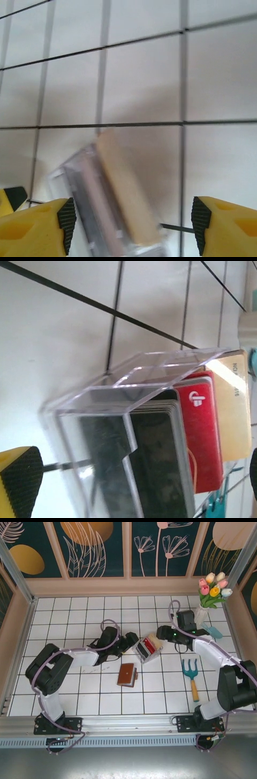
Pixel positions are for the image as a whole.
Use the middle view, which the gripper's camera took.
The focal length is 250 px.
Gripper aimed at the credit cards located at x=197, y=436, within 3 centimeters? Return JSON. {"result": false}
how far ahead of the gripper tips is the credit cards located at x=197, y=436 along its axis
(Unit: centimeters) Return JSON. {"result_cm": 5.8}
